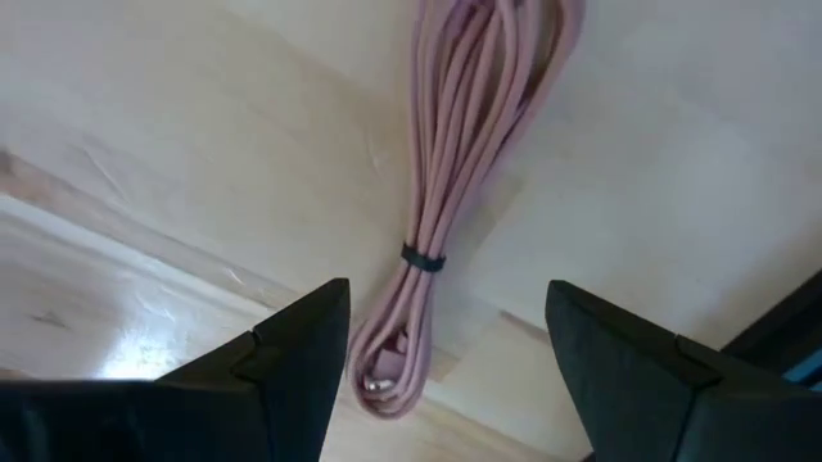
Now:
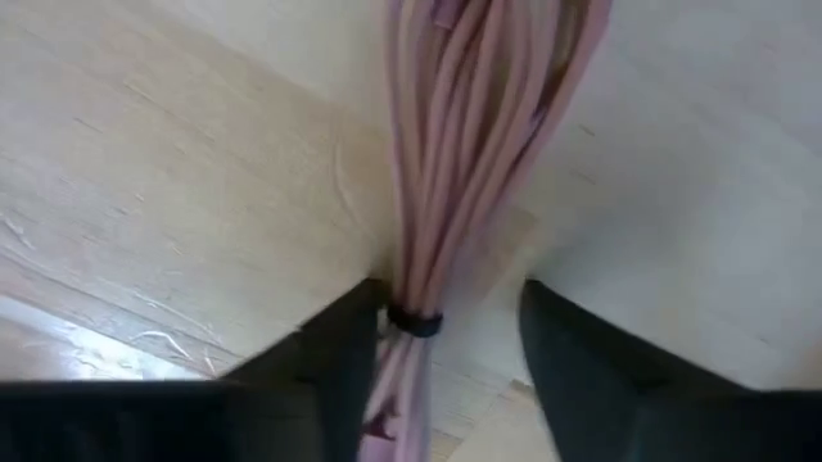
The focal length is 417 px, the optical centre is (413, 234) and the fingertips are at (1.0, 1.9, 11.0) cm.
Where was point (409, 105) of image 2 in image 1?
[425, 94]
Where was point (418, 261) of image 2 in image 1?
[427, 215]
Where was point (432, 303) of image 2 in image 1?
[437, 247]
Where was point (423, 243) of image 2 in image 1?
[431, 201]
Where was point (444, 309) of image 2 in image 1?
[447, 252]
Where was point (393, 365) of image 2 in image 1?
[404, 295]
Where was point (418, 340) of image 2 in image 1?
[425, 275]
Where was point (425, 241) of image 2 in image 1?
[433, 200]
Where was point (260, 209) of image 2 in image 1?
[306, 171]
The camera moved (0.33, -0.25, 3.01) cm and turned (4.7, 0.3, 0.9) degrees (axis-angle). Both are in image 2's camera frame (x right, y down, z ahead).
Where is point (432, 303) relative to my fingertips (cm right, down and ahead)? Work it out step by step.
In image 1: (437, 247)
Lens distortion: small
Without the rotation = (437, 247) rotated by (-4.7, -0.3, -0.9) degrees = (435, 281)
Parallax in y = 281 - 303 = -22 px
Pixels from centre = 281 - 234 = 47 px
Depth = (focal length · move down - pixels from centre · move ahead) / parallax = (417 · (-0.25) - 47 · 3.01) / (-22) = (-104.25 - 141.47) / (-22) = -245.72 / (-22) = 11.2 cm
Right of the camera = (x - centre x) · depth / focal length = (432 - 413) · 11.2 / 417 = 0.5 cm
Down from the camera = (y - centre y) · depth / focal length = (303 - 234) · 11.2 / 417 = 1.9 cm
Offset = (right, down, depth) - fingertips = (0.5, 1.9, 11.2) - (1.0, 1.9, 11.0) = (-0.5, 0.0, 0.2) cm
Is that point where the fingertips would close? yes
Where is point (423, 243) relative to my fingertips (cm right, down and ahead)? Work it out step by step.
In image 1: (431, 201)
Lens distortion: small
Without the rotation = (431, 201) rotated by (-4.7, -0.3, -0.9) degrees = (429, 235)
Parallax in y = 235 - 243 = -8 px, too small to triangulate
Estimated depth ≈ 10.0 cm
Right of the camera = (x - centre x) · depth / focal length = (423 - 413) · 10.0 / 417 = 0.2 cm
Down from the camera = (y - centre y) · depth / focal length = (243 - 234) · 10.0 / 417 = 0.2 cm
Offset = (right, down, depth) - fingertips = (0.2, 0.2, 10.0) - (1.0, 1.9, 11.0) = (-0.8, -1.7, -1.0) cm
Is that point where the fingertips would close? no
